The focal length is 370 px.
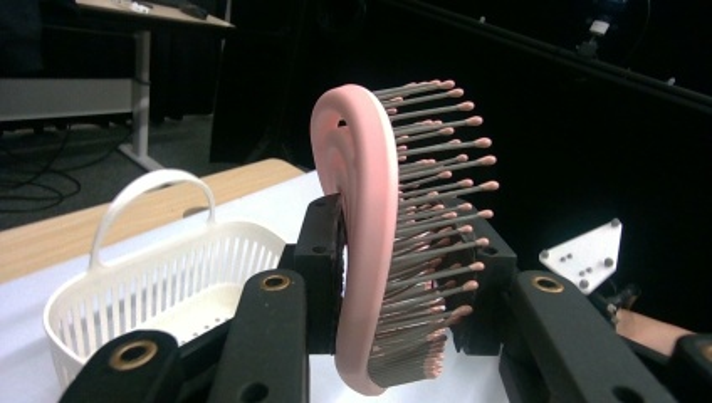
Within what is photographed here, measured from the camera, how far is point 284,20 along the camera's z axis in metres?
1.432

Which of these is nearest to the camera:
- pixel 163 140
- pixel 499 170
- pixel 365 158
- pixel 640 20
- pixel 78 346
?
pixel 365 158

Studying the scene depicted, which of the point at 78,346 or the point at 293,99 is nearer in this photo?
the point at 78,346

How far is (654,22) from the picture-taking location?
98.0cm

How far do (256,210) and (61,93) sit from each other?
141.5 cm

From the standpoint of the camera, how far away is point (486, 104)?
124.7cm

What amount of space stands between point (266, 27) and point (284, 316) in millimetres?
1573

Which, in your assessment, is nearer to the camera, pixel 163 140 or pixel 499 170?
pixel 499 170

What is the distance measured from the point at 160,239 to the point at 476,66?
114.3 centimetres

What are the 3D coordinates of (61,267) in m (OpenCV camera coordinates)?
(-0.276, 0.062, 0.338)

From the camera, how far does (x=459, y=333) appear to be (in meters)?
0.085

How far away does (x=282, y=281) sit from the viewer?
0.073 m

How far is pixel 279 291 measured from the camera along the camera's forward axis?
0.225ft

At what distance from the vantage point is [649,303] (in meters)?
1.135

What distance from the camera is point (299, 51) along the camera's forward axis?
4.867 ft

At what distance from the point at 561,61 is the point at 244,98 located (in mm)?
1213

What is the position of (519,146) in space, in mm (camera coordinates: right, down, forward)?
(552, -186, 1227)

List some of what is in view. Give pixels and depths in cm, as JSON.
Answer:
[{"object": "brush", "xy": [370, 252], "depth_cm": 7.0}]
